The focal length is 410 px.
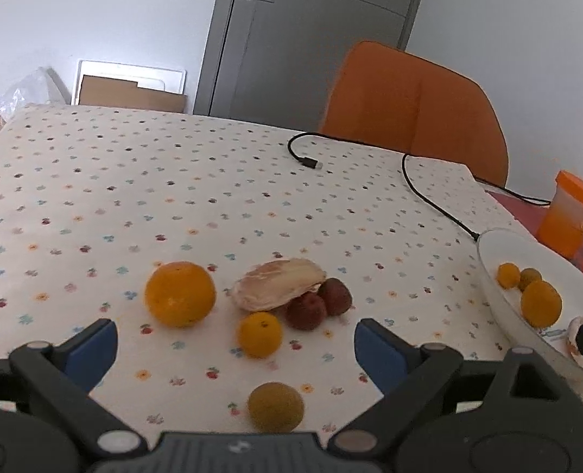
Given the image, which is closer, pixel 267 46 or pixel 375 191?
pixel 375 191

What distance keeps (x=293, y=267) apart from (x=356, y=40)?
1.656m

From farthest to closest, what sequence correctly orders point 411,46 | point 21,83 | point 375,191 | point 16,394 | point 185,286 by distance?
point 411,46
point 21,83
point 375,191
point 185,286
point 16,394

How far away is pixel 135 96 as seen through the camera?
1.479 metres

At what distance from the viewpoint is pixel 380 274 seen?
1.063ft

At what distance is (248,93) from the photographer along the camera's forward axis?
165.9cm

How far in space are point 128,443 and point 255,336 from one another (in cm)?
15.8

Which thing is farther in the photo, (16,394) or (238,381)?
(238,381)

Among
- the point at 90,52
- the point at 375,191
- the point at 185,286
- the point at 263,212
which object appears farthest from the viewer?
the point at 90,52

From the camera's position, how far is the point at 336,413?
203 millimetres

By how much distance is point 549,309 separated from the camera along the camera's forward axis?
0.998ft

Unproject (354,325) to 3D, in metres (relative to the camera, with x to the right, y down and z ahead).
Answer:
(0.043, 0.060, 0.268)

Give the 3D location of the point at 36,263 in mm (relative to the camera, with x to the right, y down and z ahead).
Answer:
(-162, 18, 221)

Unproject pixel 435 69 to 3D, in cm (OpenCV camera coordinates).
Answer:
(33.4, -37.1, 82.1)

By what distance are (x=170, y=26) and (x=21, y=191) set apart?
1.443 metres

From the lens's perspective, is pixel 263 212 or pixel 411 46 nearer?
pixel 263 212

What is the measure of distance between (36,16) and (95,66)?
35.9 centimetres

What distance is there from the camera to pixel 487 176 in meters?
0.824

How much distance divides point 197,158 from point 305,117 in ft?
4.788

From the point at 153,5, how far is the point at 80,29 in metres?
0.318

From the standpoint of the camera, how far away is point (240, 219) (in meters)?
0.334

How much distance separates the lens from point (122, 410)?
167 millimetres

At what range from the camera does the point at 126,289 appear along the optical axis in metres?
0.232
